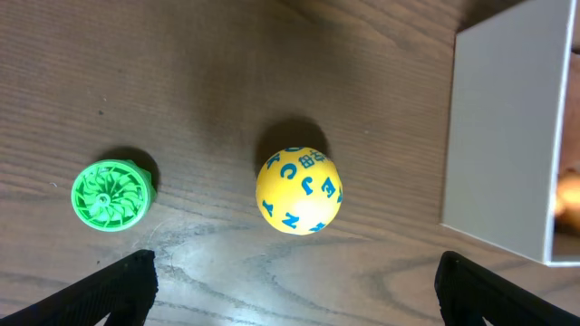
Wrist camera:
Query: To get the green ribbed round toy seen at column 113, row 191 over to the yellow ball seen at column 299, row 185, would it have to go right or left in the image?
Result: Right.
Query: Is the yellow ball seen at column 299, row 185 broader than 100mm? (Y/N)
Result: N.
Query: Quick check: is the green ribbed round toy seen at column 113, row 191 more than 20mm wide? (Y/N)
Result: Y.
